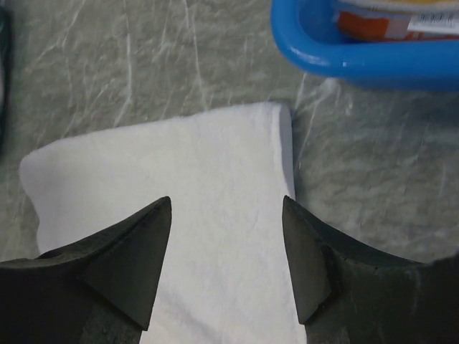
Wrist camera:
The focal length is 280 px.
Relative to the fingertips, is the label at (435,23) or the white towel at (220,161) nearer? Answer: Closer one's the white towel.
